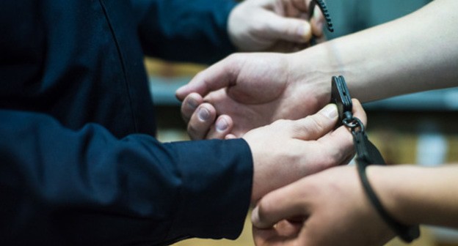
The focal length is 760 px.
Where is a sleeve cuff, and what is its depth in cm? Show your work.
Pixel: (213, 189)
Edges: (205, 237), (222, 140)
Span in the image = √((222 - 205)² + (237 - 140)²) = 98 px
Actual span ≈ 10.0 cm
Distance from the camera = focal length · actual span / span in the image = 760 · 10.0 / 98 = 77.6 cm
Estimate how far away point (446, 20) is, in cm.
90.3
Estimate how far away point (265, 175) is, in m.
0.780
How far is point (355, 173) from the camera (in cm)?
73.0
